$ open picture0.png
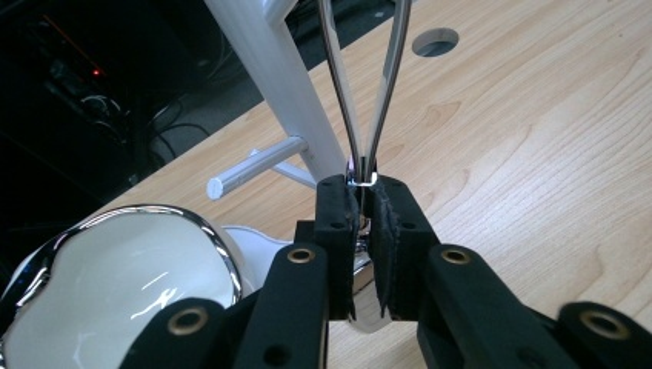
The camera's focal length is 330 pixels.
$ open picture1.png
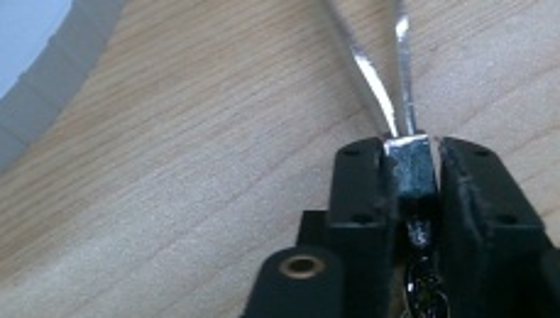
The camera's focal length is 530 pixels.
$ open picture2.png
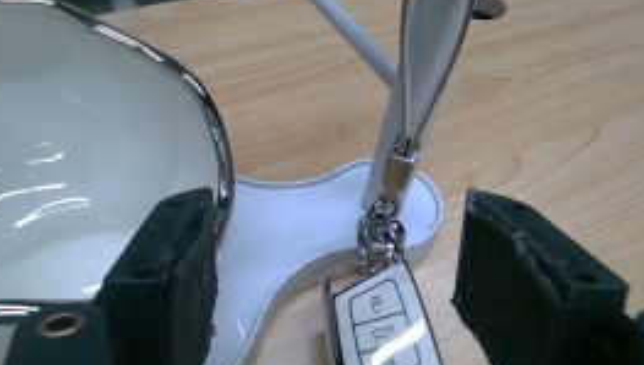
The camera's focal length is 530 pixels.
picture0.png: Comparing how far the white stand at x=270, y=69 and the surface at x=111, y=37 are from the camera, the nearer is the white stand at x=270, y=69.
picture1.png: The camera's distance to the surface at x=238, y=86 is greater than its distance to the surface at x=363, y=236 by 0.053 m.
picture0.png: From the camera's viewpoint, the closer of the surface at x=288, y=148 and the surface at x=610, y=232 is the surface at x=288, y=148.
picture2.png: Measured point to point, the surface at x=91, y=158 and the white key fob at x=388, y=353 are 0.140 m apart.
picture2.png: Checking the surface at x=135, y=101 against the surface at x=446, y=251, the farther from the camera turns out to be the surface at x=446, y=251.
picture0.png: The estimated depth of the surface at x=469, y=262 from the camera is 0.069 m.
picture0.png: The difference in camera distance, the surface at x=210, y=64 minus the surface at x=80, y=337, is 1.510 m.
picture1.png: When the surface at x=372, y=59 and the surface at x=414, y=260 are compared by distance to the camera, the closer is the surface at x=414, y=260.
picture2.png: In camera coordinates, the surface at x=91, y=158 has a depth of 0.212 m.
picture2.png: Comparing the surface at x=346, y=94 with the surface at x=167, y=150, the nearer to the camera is the surface at x=167, y=150.
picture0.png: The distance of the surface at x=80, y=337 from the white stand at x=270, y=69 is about 0.219 m.
